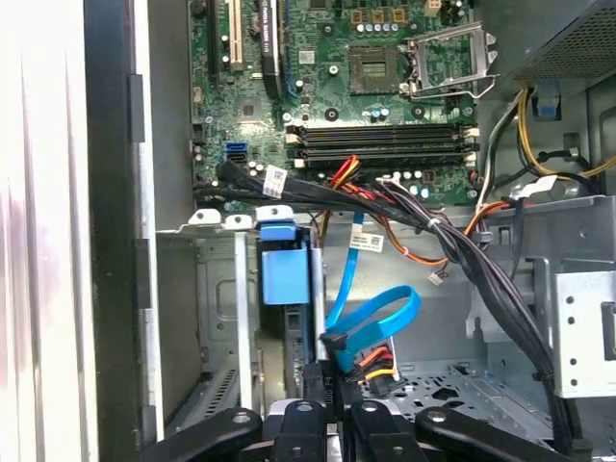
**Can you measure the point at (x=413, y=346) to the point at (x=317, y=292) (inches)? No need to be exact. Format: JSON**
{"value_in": 7}

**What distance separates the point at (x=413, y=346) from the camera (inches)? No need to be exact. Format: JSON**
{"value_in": 14}

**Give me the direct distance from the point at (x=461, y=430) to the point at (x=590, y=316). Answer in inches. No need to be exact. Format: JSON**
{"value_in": 5}

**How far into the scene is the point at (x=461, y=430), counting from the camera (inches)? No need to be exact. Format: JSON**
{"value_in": 4}

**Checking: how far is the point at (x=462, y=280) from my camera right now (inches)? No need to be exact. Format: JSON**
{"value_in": 14}

